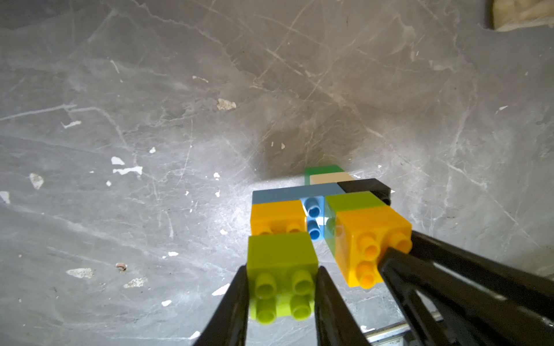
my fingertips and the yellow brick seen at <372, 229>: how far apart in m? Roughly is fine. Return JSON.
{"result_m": 0.05}
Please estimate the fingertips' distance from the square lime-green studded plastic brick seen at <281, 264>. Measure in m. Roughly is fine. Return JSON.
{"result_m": 0.02}
